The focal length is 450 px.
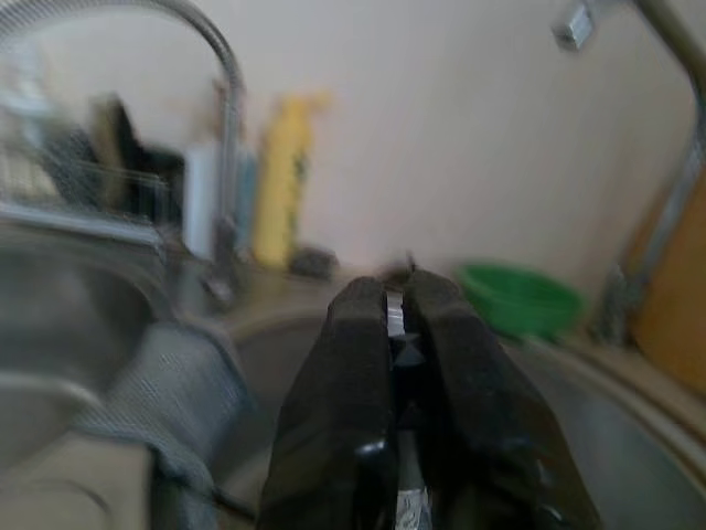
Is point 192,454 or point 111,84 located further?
point 111,84

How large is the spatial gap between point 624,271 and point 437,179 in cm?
24.5

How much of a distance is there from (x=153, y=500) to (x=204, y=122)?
0.41 metres

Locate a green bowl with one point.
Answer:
[519, 296]

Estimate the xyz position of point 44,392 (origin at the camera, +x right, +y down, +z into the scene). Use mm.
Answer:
(-330, 142, 479)

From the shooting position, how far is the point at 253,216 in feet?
1.71

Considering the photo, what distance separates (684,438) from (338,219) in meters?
0.40

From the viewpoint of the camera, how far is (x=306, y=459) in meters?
0.07

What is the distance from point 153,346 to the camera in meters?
0.34

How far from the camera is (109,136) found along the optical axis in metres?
0.46

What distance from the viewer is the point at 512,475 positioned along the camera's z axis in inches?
2.36

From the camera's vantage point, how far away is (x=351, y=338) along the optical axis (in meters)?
0.07

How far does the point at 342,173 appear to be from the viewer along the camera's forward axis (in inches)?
21.55

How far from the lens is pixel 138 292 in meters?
0.44

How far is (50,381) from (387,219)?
423 millimetres

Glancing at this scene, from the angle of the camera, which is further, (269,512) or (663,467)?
(663,467)

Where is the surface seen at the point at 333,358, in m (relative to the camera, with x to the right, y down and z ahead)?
(-0.003, 0.014, 0.066)

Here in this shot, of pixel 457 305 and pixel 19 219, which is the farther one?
pixel 19 219
